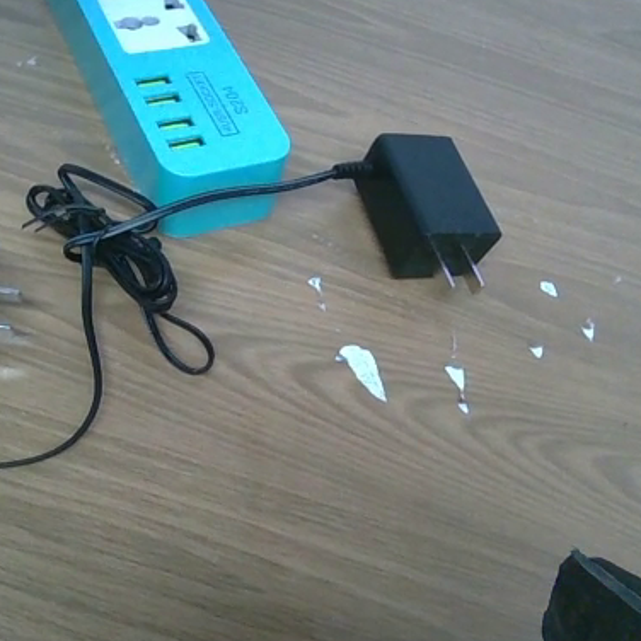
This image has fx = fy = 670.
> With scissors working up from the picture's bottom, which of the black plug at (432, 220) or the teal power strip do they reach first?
The black plug
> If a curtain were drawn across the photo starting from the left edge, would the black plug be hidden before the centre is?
No
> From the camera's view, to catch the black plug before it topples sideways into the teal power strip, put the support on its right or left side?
Left
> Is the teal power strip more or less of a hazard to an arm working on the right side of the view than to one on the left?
Less
